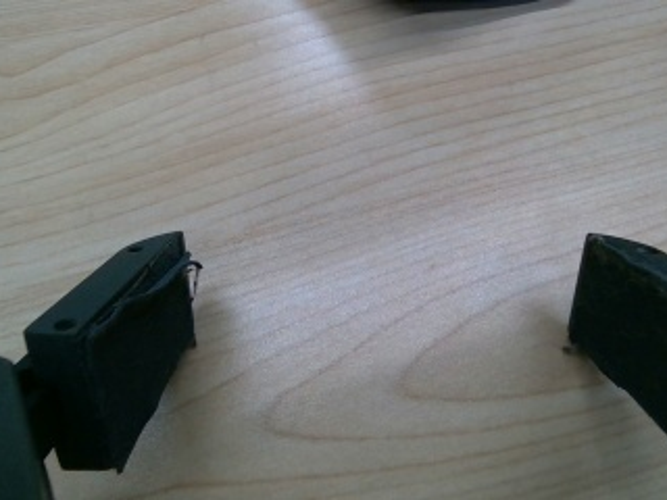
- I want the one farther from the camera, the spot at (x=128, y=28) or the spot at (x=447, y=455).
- The spot at (x=128, y=28) is the more distant one.
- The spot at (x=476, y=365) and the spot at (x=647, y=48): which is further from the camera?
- Probably the spot at (x=647, y=48).
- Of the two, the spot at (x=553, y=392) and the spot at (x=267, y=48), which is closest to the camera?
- The spot at (x=553, y=392) is the nearer one.
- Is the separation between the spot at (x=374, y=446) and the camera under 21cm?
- Yes.
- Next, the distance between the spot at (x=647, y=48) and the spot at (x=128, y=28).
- They're about 16.2cm apart.
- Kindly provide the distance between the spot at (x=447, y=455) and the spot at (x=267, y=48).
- roughly 12.2cm
